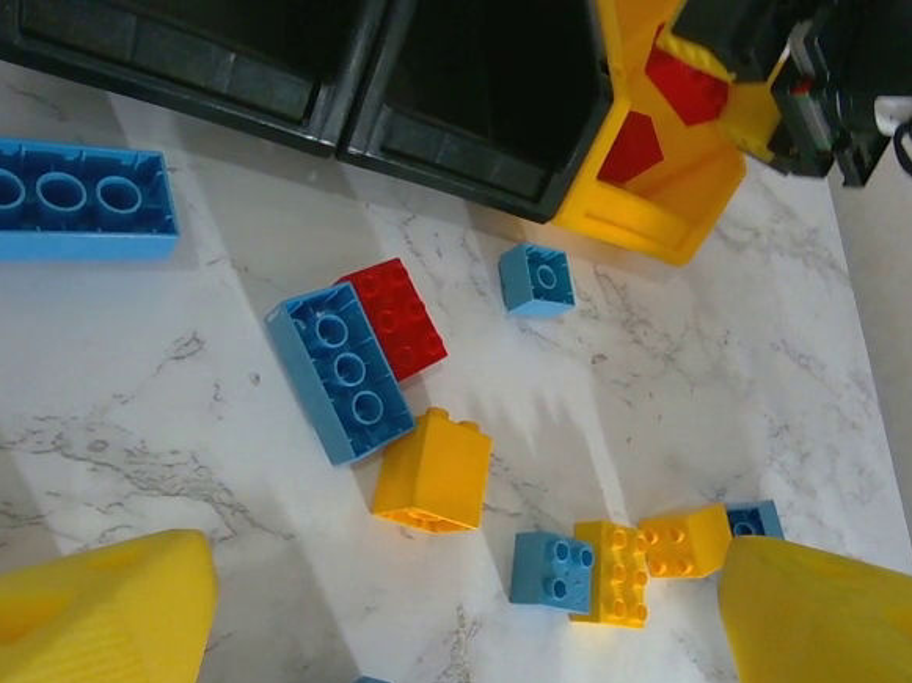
With pixel x growing to the right, is the x of the yellow brick at x=688, y=542 minus the x of the red lego at x=394, y=310 negative or positive?
positive

If this photo were rotated 180 degrees, which would then sit nearer the bottom edge, the red lego at x=394, y=310 or the yellow lego at x=434, y=474?
the red lego

Zoomed in at the top of this image and scrolling down, which of the yellow brick at x=688, y=542 or the red lego at x=394, y=310 comes into view first?
the red lego

If the image is covered over from the bottom upward, is the yellow brick at x=688, y=542 hidden before the blue oblong lego at x=339, y=372?
yes

To guide a person at the camera from the yellow brick at x=688, y=542 to the red lego at x=394, y=310, do I say go left or right?
left

